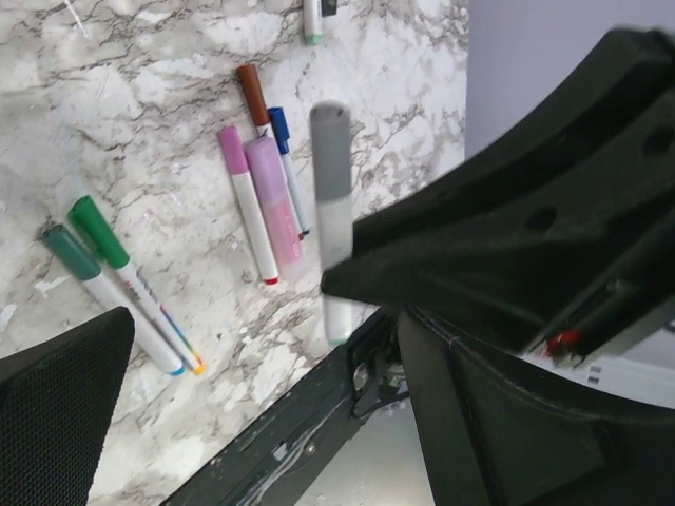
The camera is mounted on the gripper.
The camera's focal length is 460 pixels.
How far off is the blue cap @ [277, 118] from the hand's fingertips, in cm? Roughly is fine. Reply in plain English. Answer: Straight-line range from the fingertips to the blue cap @ [277, 118]: 21 centimeters.
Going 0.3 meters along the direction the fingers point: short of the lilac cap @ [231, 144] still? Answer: No
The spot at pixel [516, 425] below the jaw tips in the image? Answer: Yes.
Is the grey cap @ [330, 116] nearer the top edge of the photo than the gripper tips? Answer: Yes.
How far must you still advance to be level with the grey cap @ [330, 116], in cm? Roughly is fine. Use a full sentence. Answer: The gripper's remaining advance to be level with the grey cap @ [330, 116] is 3 centimeters.
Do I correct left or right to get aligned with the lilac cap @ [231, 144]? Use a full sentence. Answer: Relative to the end effector, the lilac cap @ [231, 144] falls on the left.
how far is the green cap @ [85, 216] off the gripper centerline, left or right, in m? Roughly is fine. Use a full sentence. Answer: The lateral shift required before the jaws line up with the green cap @ [85, 216] is 0.09 meters left.
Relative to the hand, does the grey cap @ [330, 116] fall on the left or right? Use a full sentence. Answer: To center on the grey cap @ [330, 116], the arm must translate right.
